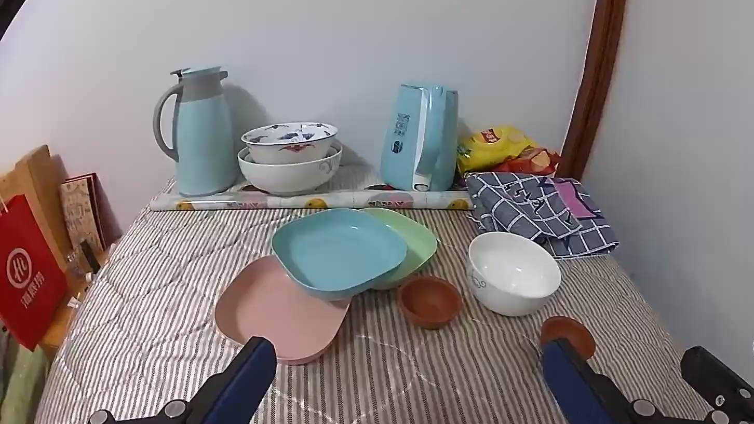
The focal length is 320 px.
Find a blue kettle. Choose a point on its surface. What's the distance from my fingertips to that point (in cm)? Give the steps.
Where the fingertips would meet: at (410, 331), depth: about 13.1 cm
Blue kettle: at (422, 135), depth: about 51.6 cm
Forward = object depth - fingertip depth = 51.6 - 13.1 = 38.5 cm
Right of the fingertips: about 2.0 cm
Down from the fingertips: about -22.6 cm
Distance = sqrt(forward^2 + right^2 + down^2) = sqrt(38.5^2 + 2.0^2 + (-22.6)^2) = 44.7 cm
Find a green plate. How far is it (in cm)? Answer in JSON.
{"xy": [419, 238], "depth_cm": 45.7}
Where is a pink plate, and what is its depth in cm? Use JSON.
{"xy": [264, 304], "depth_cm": 33.9}
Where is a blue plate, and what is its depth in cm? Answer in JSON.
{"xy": [336, 252], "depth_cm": 38.6}
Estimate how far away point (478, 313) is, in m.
0.381
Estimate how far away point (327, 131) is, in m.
0.578
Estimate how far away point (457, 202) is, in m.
0.556
